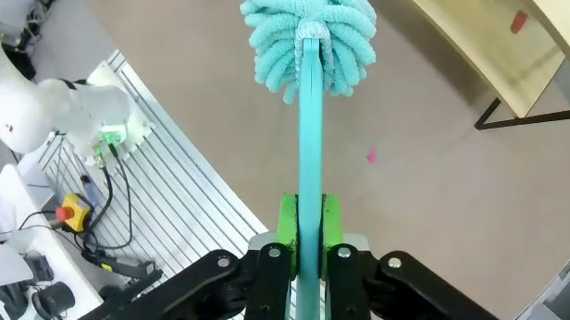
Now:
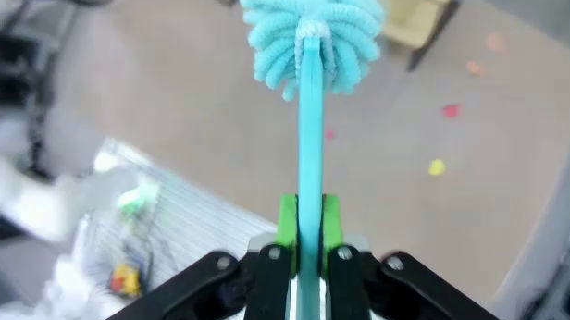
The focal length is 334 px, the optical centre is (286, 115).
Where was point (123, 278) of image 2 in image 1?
[70, 209]
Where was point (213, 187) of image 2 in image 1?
[218, 159]
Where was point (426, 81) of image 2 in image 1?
[485, 146]
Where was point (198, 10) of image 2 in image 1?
out of view
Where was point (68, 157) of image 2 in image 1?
[58, 52]
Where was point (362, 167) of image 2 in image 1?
[388, 205]
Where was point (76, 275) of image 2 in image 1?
[21, 183]
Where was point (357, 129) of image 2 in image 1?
[401, 164]
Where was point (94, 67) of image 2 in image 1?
out of view
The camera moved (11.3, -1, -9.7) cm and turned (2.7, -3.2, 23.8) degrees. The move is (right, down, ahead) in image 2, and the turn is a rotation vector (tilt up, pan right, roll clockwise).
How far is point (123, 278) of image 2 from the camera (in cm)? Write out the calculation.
Match in image 1: (70, 209)
Lens distortion: too large to triangulate
Depth by eye ≈ 83.4 cm
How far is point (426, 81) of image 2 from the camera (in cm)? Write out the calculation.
Match in image 1: (485, 146)
Lens distortion: too large to triangulate
Depth by eye ≈ 59.9 cm
